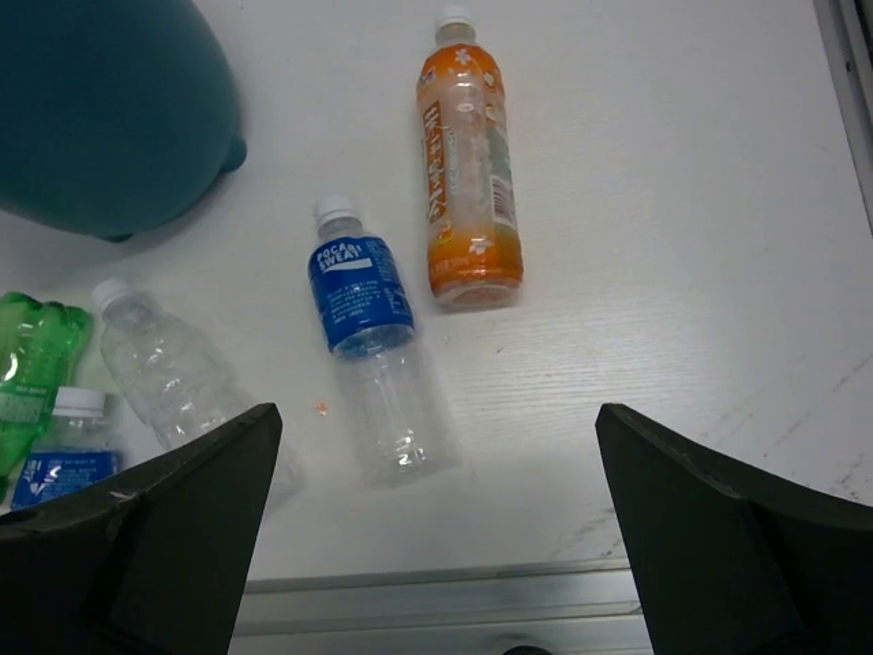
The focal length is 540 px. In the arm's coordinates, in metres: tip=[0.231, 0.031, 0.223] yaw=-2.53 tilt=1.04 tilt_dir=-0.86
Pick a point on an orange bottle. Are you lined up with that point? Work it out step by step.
Orange bottle: pixel (474, 246)
Where the gripper would land if lowered vertically: (493, 428)
Gap right in the image ≈ -0.005 m
Gap up in the image ≈ 0.108 m
Image right, in the arm's axes = (cos(yaw), sin(yaw)) = (cos(-2.53), sin(-2.53)) = (-0.819, -0.574)
Image up, in the arm's axes = (-sin(yaw), cos(yaw)) = (0.574, -0.819)
Move = gap right × image right + gap up × image up = -0.005 × (-0.819, -0.574) + 0.108 × (0.574, -0.819) = (0.066, -0.086) m
New position = tip + move = (0.231, 0.031) + (0.066, -0.086) = (0.297, -0.055) m
Distance to move = √(0.066² + (-0.086)²) = 0.108 m
Lined up (within 0.02 m)? 0.108 ≥ 0.02, so no
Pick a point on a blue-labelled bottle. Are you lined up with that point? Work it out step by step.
Blue-labelled bottle: pixel (392, 399)
Where the gripper would land if lowered vertically: (493, 428)
Gap right in the image ≈ -0.073 m
Gap up in the image ≈ 0.022 m
Image right, in the arm's axes = (cos(yaw), sin(yaw)) = (cos(-2.53), sin(-2.53)) = (-0.819, -0.574)
Image up, in the arm's axes = (-sin(yaw), cos(yaw)) = (0.574, -0.819)
Move = gap right × image right + gap up × image up = -0.073 × (-0.819, -0.574) + 0.022 × (0.574, -0.819) = (0.072, 0.024) m
New position = tip + move = (0.231, 0.031) + (0.072, 0.024) = (0.303, 0.055) m
Distance to move = √(0.072² + 0.024²) = 0.076 m
Lined up (within 0.02 m)? 0.076 ≥ 0.02, so no
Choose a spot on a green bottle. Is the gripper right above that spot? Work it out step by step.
Green bottle: pixel (44, 337)
Where the gripper would land if lowered vertically: (493, 428)
Gap right in the image ≈ -0.330 m
Gap up in the image ≈ 0.068 m
Image right, in the arm's axes = (cos(yaw), sin(yaw)) = (cos(-2.53), sin(-2.53)) = (-0.819, -0.574)
Image up, in the arm's axes = (-sin(yaw), cos(yaw)) = (0.574, -0.819)
Move = gap right × image right + gap up × image up = -0.330 × (-0.819, -0.574) + 0.068 × (0.574, -0.819) = (0.309, 0.134) m
New position = tip + move = (0.231, 0.031) + (0.309, 0.134) = (0.540, 0.165) m
Distance to move = √(0.309² + 0.134²) = 0.337 m
Lined up (within 0.02 m)? 0.337 ≥ 0.02, so no
